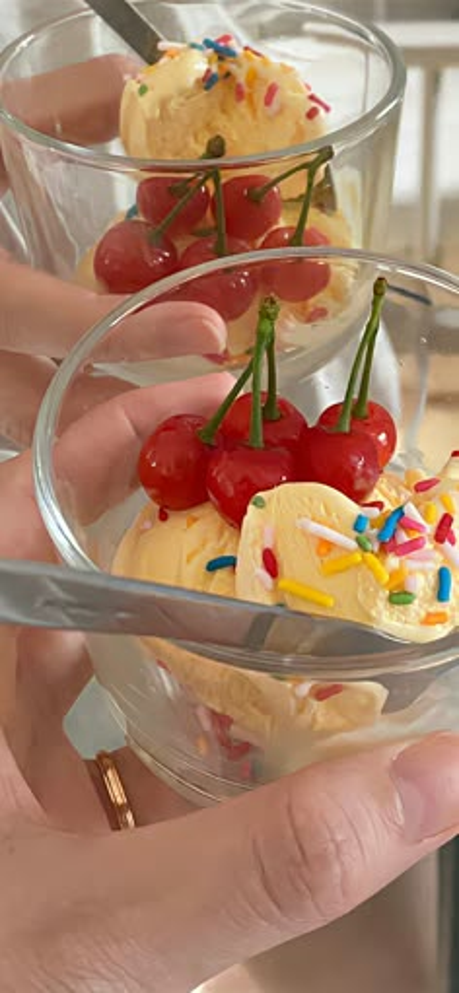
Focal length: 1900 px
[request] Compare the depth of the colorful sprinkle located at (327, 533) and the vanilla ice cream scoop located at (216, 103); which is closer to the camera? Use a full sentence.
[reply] Of the colorful sprinkle located at (327, 533) and the vanilla ice cream scoop located at (216, 103), nearest the camera position is the colorful sprinkle.
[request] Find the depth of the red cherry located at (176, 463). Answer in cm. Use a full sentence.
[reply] The distance from the camera to the red cherry located at (176, 463) is 35.3 centimeters.
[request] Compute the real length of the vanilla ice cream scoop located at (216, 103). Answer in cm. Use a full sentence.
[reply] Along its longest axis, the vanilla ice cream scoop located at (216, 103) measures 4.7 centimeters.
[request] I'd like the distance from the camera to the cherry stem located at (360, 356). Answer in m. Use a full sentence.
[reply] In camera coordinates, the cherry stem located at (360, 356) has a depth of 0.357 meters.
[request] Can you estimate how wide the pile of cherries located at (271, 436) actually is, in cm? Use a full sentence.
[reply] The estimated width of the pile of cherries located at (271, 436) is 4.6 centimeters.
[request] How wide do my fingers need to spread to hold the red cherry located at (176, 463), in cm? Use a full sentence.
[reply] The true width of the red cherry located at (176, 463) is 1.8 centimeters.
